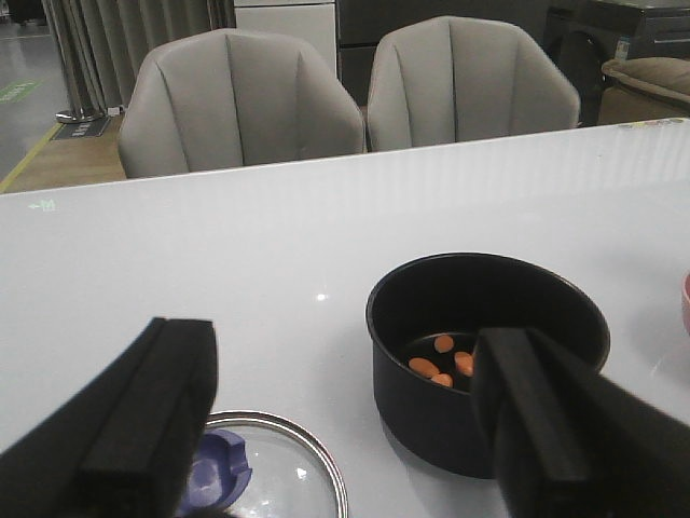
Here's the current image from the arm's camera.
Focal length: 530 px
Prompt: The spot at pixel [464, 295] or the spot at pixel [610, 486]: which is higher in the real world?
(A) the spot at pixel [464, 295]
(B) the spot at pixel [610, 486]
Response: B

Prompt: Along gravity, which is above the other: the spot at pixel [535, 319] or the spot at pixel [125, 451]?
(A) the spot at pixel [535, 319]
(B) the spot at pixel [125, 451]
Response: B

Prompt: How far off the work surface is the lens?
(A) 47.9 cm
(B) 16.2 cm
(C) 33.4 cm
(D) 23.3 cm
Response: C

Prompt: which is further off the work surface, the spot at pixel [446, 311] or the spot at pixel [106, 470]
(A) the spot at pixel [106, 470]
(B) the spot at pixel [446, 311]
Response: A

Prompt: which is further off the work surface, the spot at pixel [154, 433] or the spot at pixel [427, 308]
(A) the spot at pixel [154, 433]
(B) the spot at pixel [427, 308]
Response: A

